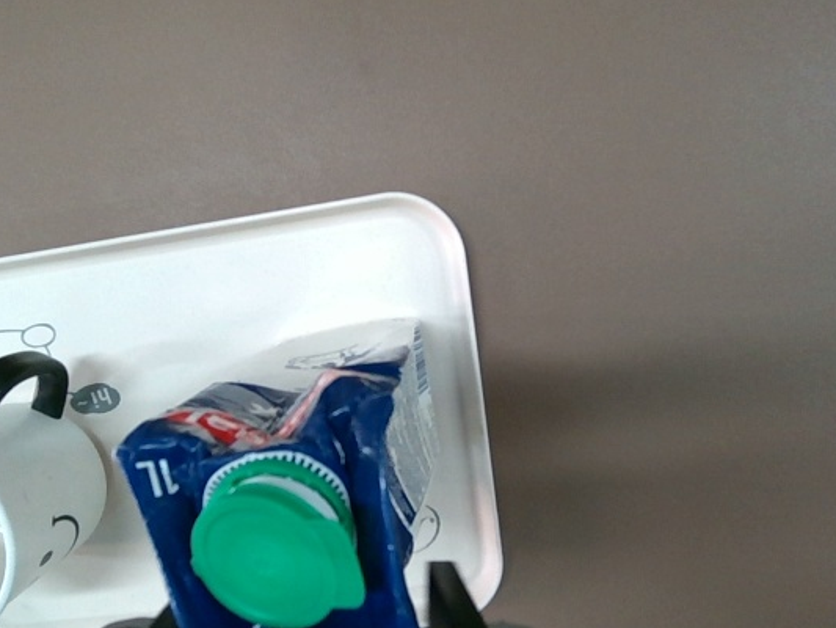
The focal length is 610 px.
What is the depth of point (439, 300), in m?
0.293
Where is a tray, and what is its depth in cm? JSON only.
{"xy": [145, 316], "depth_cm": 31.2}
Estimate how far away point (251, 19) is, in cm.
28.9
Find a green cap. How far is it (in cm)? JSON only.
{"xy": [273, 540], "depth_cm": 9.6}
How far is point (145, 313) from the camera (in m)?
0.312
